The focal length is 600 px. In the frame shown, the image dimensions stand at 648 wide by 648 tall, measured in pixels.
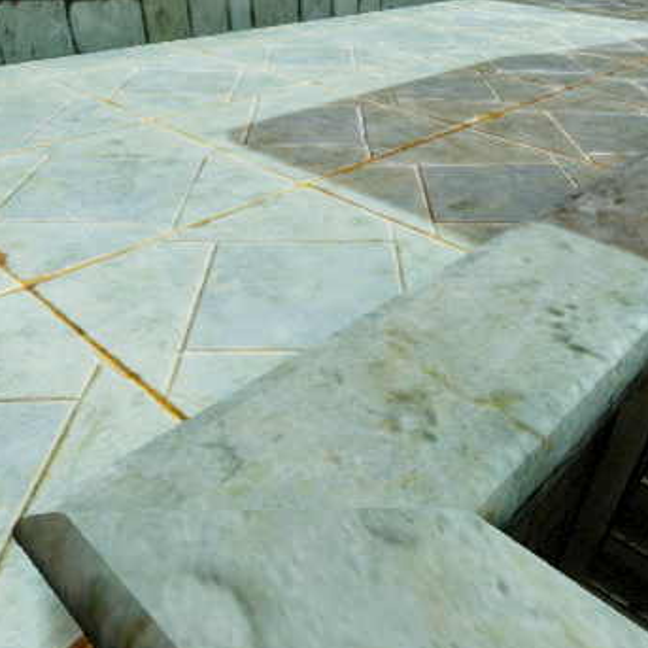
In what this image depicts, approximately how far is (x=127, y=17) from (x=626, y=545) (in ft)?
16.7

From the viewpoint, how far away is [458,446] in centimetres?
110

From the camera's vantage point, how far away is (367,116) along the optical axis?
3061mm

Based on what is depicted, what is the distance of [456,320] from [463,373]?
0.20 meters

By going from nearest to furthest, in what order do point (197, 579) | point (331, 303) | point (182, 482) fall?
point (197, 579), point (182, 482), point (331, 303)

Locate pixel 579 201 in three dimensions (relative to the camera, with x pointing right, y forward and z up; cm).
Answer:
(87, 202, 41)

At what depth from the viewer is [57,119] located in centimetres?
294

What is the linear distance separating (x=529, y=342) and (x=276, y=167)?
4.79ft

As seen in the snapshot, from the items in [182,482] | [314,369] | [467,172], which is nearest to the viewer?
[182,482]

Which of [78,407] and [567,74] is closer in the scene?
[78,407]

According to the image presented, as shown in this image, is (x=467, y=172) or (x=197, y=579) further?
(x=467, y=172)

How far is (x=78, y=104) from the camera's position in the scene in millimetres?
3143

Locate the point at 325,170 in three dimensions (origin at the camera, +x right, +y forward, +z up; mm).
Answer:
(14, 2453, 610)

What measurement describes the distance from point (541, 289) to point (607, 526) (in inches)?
142

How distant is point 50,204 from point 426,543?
1819mm

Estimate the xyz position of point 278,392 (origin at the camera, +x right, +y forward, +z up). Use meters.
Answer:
(-0.09, 1.23, -0.14)

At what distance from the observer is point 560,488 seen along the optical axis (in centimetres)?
350

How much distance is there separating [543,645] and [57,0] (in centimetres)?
432

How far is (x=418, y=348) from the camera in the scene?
135cm

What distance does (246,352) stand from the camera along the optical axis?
1.48 meters

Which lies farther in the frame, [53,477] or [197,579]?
[53,477]

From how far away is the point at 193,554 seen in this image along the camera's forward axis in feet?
3.02

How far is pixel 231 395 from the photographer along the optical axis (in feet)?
4.05
